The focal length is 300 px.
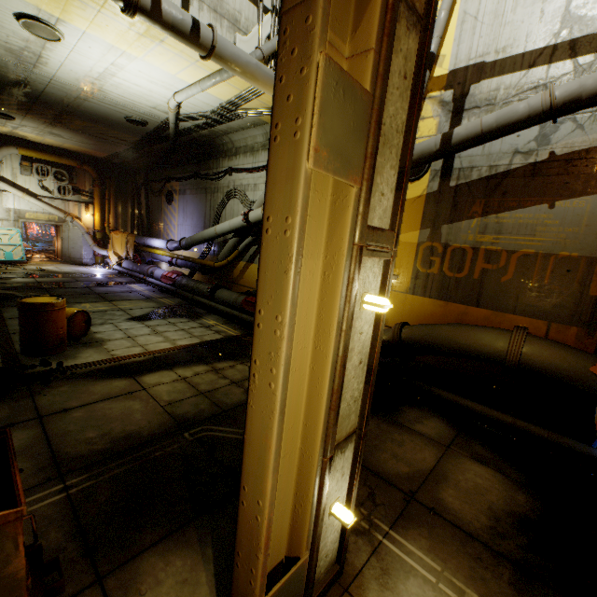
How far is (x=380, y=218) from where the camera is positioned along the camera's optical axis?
2.10 meters

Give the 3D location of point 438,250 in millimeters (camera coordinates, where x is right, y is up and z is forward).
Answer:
(3577, 1224, 7605)

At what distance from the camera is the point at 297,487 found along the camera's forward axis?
6.94ft

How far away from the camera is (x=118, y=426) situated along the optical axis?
446cm

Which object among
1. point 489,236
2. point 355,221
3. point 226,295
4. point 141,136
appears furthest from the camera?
point 141,136

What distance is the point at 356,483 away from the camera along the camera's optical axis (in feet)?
8.52

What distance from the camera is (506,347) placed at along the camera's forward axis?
5.73m

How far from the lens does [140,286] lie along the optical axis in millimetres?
15000

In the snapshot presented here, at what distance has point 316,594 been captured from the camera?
2.48 meters

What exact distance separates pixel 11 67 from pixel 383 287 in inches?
518

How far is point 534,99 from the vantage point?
526 centimetres

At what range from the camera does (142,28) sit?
6457 millimetres

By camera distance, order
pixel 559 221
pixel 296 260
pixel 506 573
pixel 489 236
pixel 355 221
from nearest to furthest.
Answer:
pixel 296 260
pixel 355 221
pixel 506 573
pixel 559 221
pixel 489 236

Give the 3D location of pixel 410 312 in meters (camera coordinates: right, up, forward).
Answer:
(3.08, -0.40, 8.18)

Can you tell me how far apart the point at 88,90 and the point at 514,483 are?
14888 mm

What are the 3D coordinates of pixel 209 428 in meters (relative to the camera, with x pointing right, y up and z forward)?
(-1.39, -2.03, 4.66)

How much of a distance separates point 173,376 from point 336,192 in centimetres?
572

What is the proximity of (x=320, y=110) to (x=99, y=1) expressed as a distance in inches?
305

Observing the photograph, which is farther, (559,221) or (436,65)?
(436,65)

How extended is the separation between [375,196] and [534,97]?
5712 millimetres

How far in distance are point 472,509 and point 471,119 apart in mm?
7753

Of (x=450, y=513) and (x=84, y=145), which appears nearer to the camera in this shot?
(x=450, y=513)

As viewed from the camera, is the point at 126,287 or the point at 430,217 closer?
the point at 430,217
